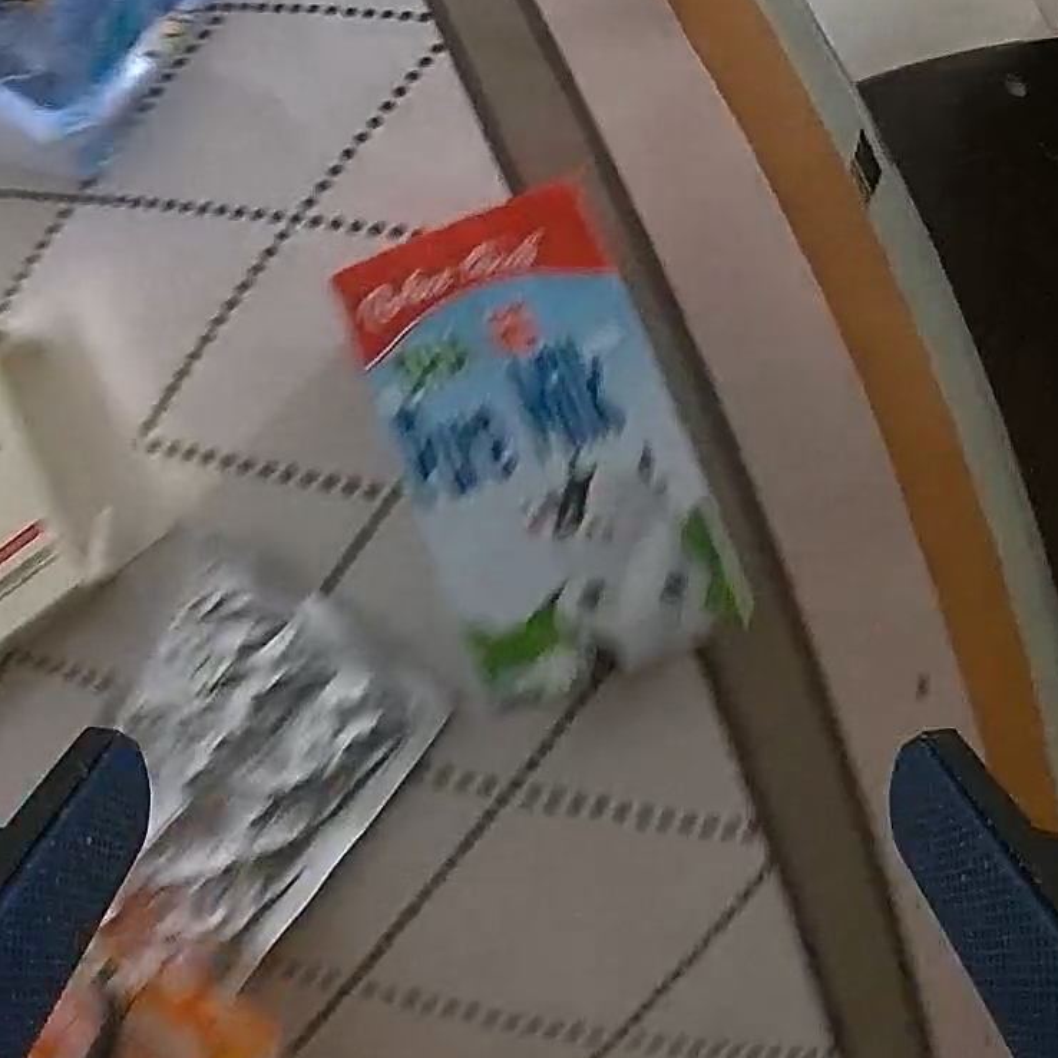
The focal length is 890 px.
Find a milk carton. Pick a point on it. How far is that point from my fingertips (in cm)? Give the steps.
Where the fingertips would meet: at (526, 726), depth ≈ 12.9 cm
Milk carton: at (542, 443), depth ≈ 15.6 cm
Ahead = object depth - fingertip depth = 15.6 - 12.9 = 2.7 cm
Right of the fingertips ≈ 0.3 cm
Down from the fingertips ≈ -4.3 cm
Distance = sqrt(ahead^2 + right^2 + down^2) = sqrt(2.7^2 + 0.3^2 + (-4.3)^2) = 5.1 cm
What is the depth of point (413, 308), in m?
0.160
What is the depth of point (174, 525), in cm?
18.7
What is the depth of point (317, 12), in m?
0.193
